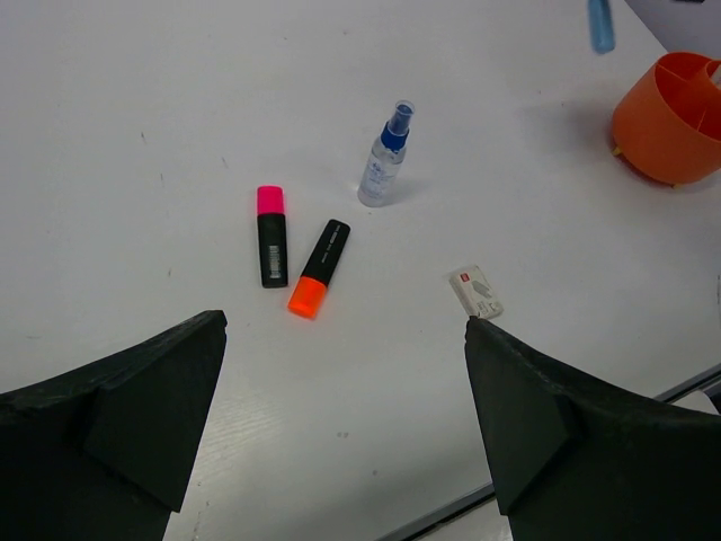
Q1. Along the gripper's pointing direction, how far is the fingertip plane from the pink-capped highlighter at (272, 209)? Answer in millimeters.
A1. 238 mm or so.

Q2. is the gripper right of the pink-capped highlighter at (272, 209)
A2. Yep

